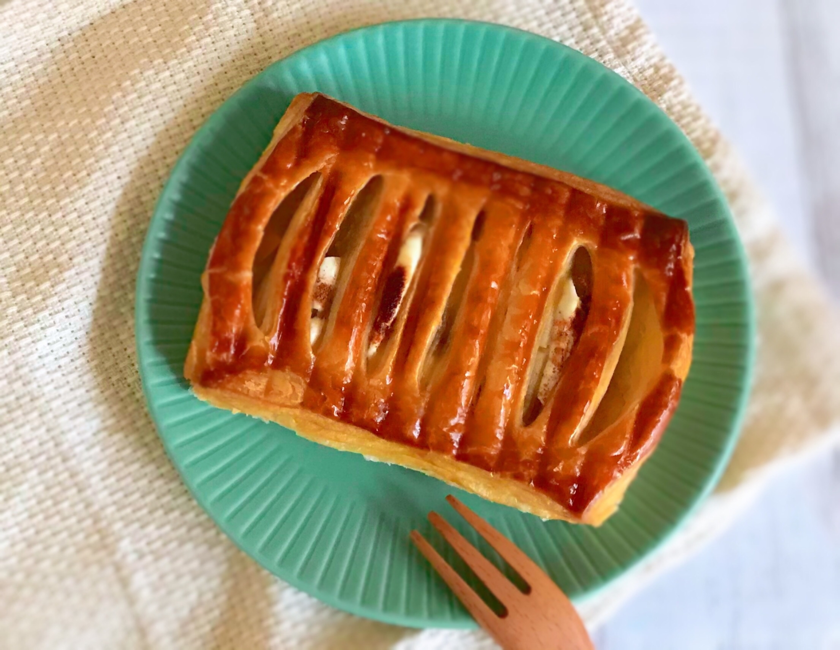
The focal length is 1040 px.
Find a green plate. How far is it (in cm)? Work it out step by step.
Position in the image: (384, 503)
Edges: (266, 566), (602, 66)
Span in pixels = √((602 − 266)² + (566 − 66)²) = 602 px
Actual span ≈ 16.4 cm
Depth = focal length × actual span ÷ span in pixels = 1040 × 16.4 ÷ 602 = 28.3 cm
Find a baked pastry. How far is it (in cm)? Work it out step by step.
Position in the image: (448, 312)
Edges: (217, 237), (679, 388)
Span in pixels = √((679 − 217)² + (388 − 237)²) = 486 px
Actual span ≈ 12.3 cm
Depth = focal length × actual span ÷ span in pixels = 1040 × 12.3 ÷ 486 = 26.3 cm
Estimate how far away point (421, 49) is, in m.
0.280
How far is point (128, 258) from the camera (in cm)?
28.5
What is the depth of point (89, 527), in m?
0.288
